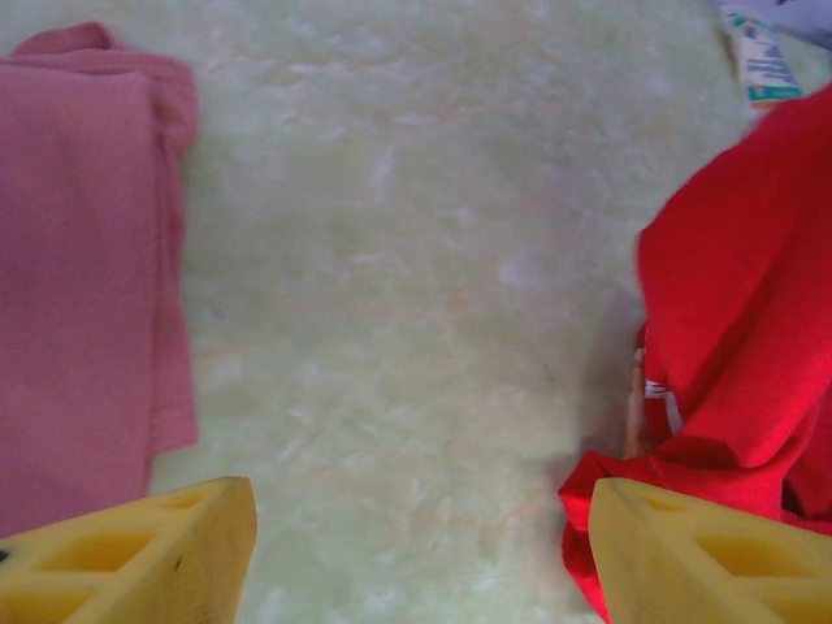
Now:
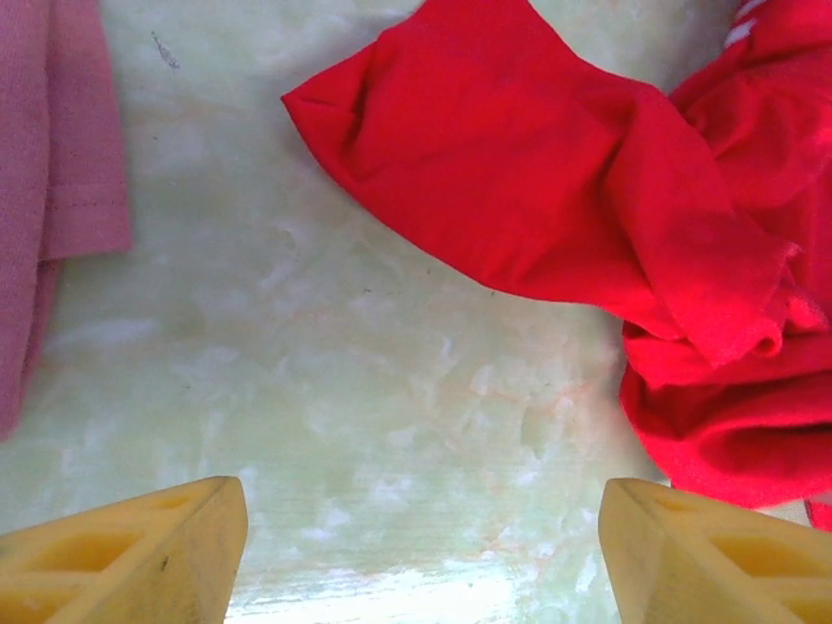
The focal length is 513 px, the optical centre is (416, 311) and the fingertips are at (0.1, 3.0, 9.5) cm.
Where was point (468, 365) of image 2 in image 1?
[433, 499]
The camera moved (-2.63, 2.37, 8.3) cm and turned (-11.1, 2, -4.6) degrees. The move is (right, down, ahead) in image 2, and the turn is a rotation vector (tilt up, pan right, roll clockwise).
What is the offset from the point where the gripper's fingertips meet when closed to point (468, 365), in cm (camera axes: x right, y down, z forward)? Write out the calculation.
In image 1: (433, 499)
Lens distortion: small
With the camera's turn undone = (433, 499) rotated by (11.1, -2, 4.6) degrees = (404, 393)
Shift in x = 404 - 468 = -64 px
Pixels from centre = 404 - 416 = -12 px
Depth = (focal length * move right - pixels from centre * move ahead) / shift = (513 * (-2.63) - (-12) * 8.3) / (-64) = (-1349.19 - (-99.6)) / (-64) = -1249.59 / (-64) = 19.5 cm
Right of the camera = (x - centre x) * depth / focal length = (468 - 416) * 19.5 / 513 = 2.0 cm
Down from the camera = (y - centre y) * depth / focal length = (365 - 311) * 19.5 / 513 = 2.1 cm
Offset = (right, down, depth) - fingertips = (2.0, 2.1, 19.5) - (0.1, 3.0, 9.5) = (1.9, -0.9, 10.0) cm
Between the fingers? no
